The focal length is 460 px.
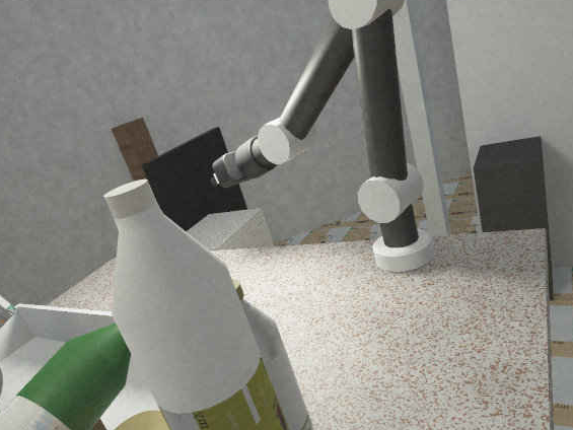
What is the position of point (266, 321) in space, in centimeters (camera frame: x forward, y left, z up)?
(42.8, 2.0, -10.1)

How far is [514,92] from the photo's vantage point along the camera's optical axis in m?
1.84

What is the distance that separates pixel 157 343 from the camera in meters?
0.29

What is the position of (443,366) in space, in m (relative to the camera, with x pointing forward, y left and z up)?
(0.503, -0.173, -0.168)

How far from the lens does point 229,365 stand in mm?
315

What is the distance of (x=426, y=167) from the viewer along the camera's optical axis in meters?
2.20

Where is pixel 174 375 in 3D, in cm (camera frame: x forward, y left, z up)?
(30.3, 7.6, -10.9)

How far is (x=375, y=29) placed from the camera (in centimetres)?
59.7

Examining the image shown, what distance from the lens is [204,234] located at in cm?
190.2

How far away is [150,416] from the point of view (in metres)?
0.50

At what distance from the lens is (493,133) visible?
1927 mm

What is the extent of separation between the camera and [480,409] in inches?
17.23
